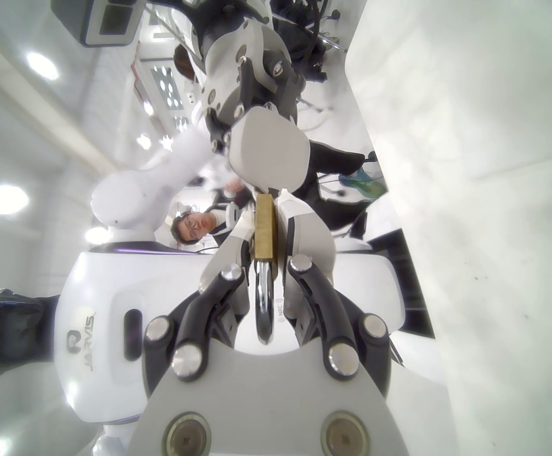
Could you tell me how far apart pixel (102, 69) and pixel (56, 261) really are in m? 3.25 m
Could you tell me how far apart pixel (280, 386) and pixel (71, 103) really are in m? 4.76 m
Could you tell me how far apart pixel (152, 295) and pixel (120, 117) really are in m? 4.52 m
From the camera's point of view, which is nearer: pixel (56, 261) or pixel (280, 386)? Pixel (280, 386)
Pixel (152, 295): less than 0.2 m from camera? Nope
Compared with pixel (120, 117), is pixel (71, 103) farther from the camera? Nope
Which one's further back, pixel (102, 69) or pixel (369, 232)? Pixel (102, 69)
